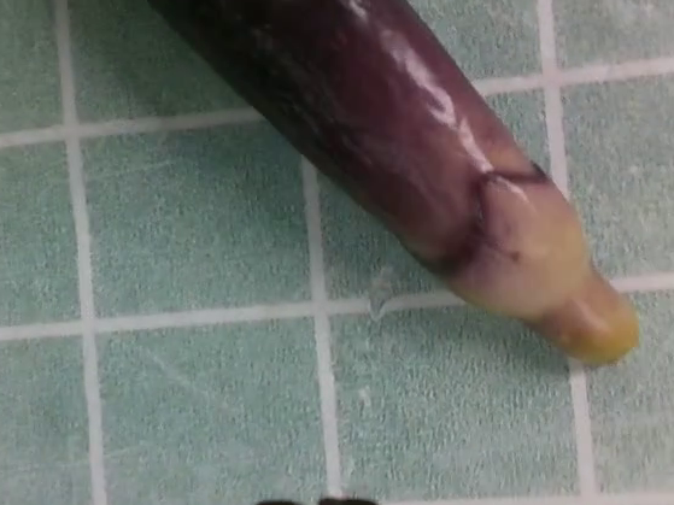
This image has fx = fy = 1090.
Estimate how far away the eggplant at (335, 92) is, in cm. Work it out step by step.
True span: about 3.2 cm
Edges: (285, 137), (420, 16)
Span in pixels = sqrt((420 - 285)^2 + (137 - 16)^2) = 181 px
Depth = focal length * true span / span in pixels = 1090 * 3.2 / 181 = 19.3 cm
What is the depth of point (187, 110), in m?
0.226
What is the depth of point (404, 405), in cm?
21.8
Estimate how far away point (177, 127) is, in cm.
22.6
